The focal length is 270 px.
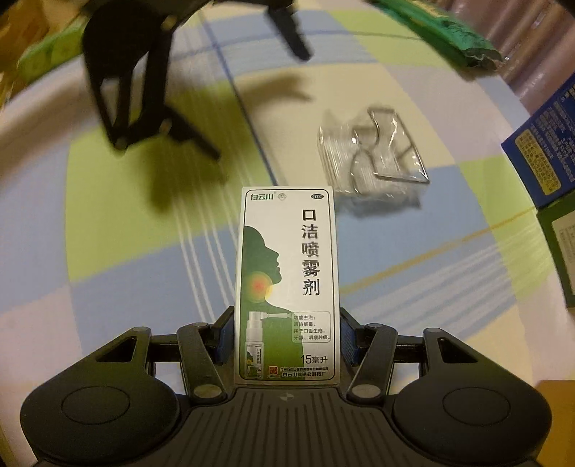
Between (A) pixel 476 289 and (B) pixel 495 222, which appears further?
(B) pixel 495 222

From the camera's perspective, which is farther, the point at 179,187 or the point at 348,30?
the point at 348,30

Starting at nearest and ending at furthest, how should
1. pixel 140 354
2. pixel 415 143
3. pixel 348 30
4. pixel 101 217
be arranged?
pixel 140 354 < pixel 101 217 < pixel 415 143 < pixel 348 30

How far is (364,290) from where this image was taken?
16.8 centimetres

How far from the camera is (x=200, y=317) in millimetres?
153

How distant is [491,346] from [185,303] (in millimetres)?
234

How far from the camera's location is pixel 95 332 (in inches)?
5.51

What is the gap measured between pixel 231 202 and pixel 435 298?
15.8 cm

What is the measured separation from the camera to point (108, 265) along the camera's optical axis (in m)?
0.156

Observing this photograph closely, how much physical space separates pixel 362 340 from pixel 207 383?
0.192ft

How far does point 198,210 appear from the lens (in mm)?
175

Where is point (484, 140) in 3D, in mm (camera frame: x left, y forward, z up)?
(-221, 233, 108)

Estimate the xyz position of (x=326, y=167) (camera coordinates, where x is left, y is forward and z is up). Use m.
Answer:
(-0.029, 0.195, 0.049)

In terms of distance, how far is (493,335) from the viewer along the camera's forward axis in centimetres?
16.4

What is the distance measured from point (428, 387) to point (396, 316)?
4.68 inches

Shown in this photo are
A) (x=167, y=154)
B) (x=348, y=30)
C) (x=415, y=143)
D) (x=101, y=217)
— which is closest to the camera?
(x=101, y=217)

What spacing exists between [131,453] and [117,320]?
14.1 centimetres

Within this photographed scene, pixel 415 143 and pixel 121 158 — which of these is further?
pixel 415 143

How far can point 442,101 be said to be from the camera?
9.60 inches

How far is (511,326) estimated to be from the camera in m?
0.168

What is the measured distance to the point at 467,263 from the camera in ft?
0.597

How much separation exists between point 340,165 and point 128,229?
0.157 metres

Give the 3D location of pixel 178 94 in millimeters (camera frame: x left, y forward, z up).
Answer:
(97, 210, 127)
